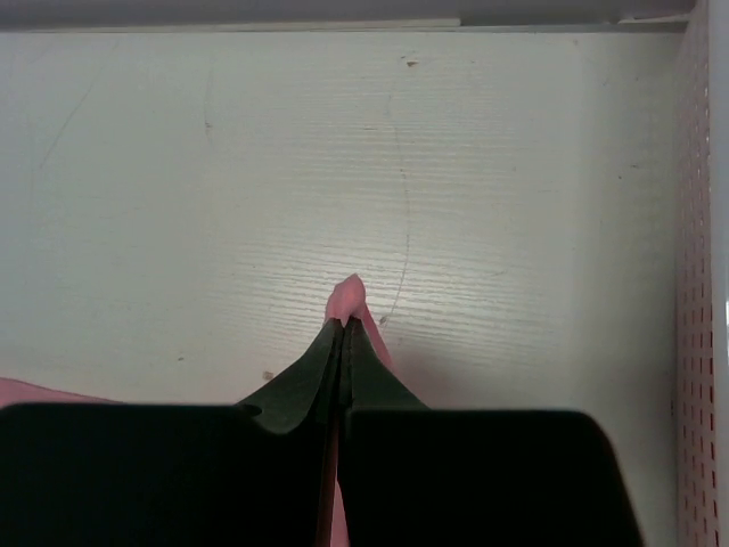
<question>From the camera, how far is point <427, 321> (centimeters)?</question>
<answer>about 24.8 cm</answer>
<question>If I'm looking through this camera, how far away is point <431, 72> (centimeters)?</question>
<answer>about 26.5 cm</answer>
<question>Range to point <247, 209> (centimeters)?</question>
<answer>about 27.0 cm</answer>
<question>I'd like to know the distance between point <304, 213> and point <427, 321>. Use centimeters.</question>
<answer>about 9.6 cm</answer>
<question>How far away does point <304, 213> sit from the point where this was shot (centimeters)?</question>
<answer>about 26.5 cm</answer>
<question>what's the real distance point <243, 133> to point <381, 97>
Use centimeters.</question>
<answer>about 8.8 cm</answer>
